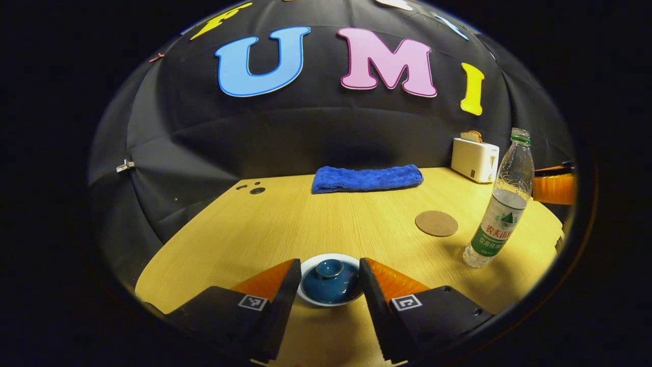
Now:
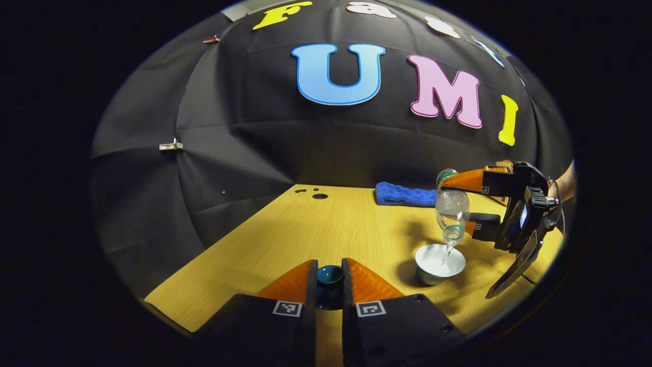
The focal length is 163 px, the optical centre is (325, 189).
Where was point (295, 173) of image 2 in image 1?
[238, 169]
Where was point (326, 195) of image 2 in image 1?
[263, 189]
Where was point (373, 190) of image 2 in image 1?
[313, 177]
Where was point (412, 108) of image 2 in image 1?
[342, 82]
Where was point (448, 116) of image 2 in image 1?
[390, 86]
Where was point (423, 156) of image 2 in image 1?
[365, 133]
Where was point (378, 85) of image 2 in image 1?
[300, 66]
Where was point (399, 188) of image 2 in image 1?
[342, 172]
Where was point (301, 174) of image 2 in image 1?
[244, 169]
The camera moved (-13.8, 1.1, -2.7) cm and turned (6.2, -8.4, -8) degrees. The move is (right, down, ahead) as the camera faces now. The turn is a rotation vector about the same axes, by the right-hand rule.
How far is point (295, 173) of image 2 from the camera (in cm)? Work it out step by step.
Match in image 1: (238, 169)
Lens distortion: too large to triangulate
Estimated depth ≈ 66.3 cm
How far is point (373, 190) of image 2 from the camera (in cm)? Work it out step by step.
Match in image 1: (313, 177)
Lens distortion: small
Without the rotation = (313, 177) rotated by (-6.2, 8.4, 8) degrees = (337, 195)
Shift in x = 337 − 373 = -36 px
Pixels from centre = 337 − 325 = 12 px
Depth = (focal length × move right − pixels from centre × move ahead) ÷ shift = (163 × (-13.8) − 12 × (-2.7)) ÷ (-36) = (-2249.4 − (-32.4)) ÷ (-36) = -2217 ÷ (-36) = 61.6 cm
